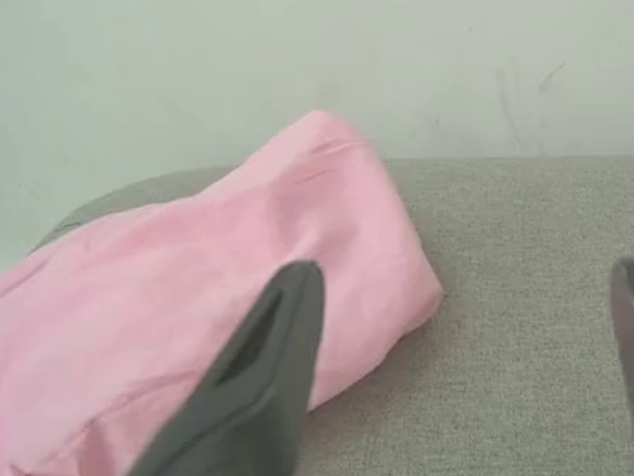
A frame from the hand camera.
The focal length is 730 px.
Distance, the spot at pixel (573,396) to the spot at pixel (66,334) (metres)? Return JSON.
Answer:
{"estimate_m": 0.18}
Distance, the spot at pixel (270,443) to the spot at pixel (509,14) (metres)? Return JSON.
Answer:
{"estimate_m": 0.51}
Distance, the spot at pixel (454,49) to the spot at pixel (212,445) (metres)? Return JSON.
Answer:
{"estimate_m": 0.53}
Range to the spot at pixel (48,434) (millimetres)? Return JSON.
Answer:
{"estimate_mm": 257}
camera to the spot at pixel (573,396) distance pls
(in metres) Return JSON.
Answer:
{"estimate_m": 0.27}
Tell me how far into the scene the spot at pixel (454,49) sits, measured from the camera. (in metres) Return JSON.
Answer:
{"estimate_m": 0.56}
